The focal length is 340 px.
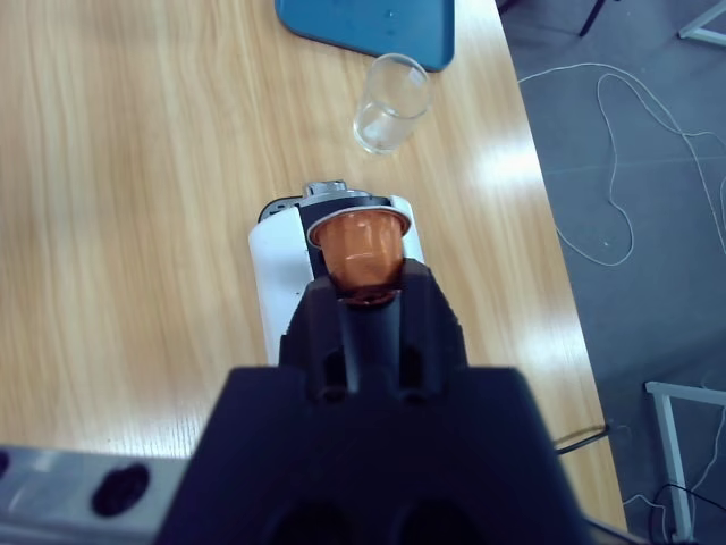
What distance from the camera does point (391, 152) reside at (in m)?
0.425

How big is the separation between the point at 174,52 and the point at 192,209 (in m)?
0.179

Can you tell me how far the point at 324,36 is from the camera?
0.410 m

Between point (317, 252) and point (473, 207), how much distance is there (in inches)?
13.46

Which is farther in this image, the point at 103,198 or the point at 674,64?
the point at 674,64

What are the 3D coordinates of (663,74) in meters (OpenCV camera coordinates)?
(1.605, -1.184, 1.797)

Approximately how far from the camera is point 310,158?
395mm

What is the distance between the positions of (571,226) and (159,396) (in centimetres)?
160.5

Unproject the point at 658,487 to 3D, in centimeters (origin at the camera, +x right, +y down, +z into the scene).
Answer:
(125.7, 87.4, 143.7)

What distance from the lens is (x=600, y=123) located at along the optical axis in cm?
159.3

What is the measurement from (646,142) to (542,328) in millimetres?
1849

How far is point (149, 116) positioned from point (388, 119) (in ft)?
0.821

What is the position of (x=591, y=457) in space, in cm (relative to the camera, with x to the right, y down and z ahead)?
(30.1, 23.2, 46.0)

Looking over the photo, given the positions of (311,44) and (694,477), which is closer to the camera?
(311,44)

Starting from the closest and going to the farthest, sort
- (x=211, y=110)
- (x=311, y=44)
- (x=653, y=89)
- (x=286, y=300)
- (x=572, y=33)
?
1. (x=286, y=300)
2. (x=211, y=110)
3. (x=311, y=44)
4. (x=572, y=33)
5. (x=653, y=89)

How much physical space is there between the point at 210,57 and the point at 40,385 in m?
0.375

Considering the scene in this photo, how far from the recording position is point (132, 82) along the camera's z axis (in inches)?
13.69

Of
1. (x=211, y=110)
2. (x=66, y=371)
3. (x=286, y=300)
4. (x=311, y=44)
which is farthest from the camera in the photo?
(x=311, y=44)

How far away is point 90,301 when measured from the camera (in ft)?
1.034

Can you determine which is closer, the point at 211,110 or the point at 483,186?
the point at 211,110

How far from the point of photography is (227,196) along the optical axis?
363 millimetres

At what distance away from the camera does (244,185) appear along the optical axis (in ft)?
1.214

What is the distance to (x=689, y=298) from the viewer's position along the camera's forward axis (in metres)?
1.631
